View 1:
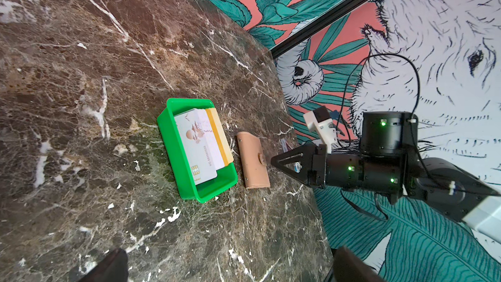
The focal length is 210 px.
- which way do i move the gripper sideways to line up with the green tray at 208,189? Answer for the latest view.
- left
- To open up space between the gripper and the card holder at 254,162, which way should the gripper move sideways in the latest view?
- left
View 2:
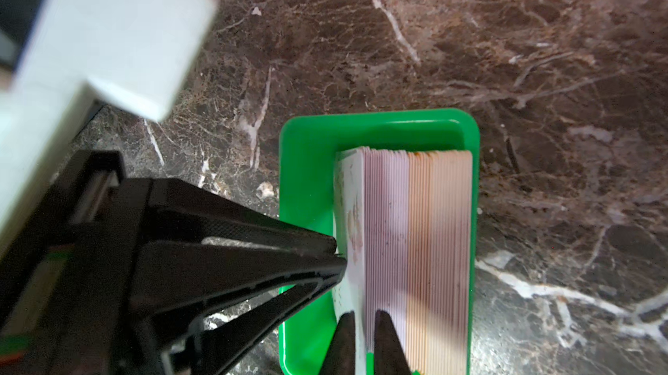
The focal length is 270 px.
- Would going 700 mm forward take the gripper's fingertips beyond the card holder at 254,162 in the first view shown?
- yes
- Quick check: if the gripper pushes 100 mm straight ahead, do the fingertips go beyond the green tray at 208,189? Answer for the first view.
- no
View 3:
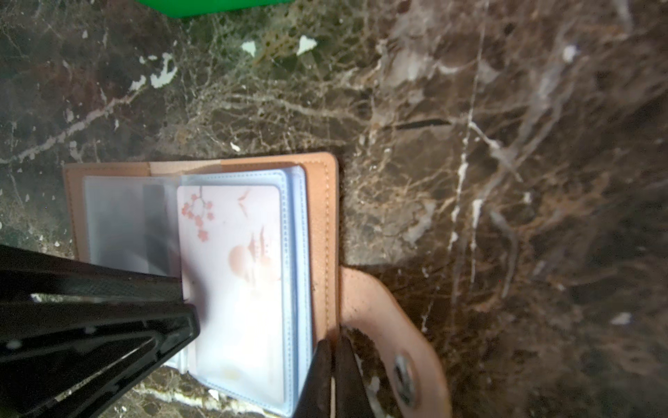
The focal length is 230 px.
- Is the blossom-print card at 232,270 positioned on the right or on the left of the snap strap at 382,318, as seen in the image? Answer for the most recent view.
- left
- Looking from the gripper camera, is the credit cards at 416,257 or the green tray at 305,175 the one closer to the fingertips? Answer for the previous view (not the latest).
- the credit cards
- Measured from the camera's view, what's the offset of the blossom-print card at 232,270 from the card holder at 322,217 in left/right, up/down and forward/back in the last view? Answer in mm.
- left by 39 mm / down by 21 mm / forward by 11 mm
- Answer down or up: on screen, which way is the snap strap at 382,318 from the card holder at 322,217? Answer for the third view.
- down
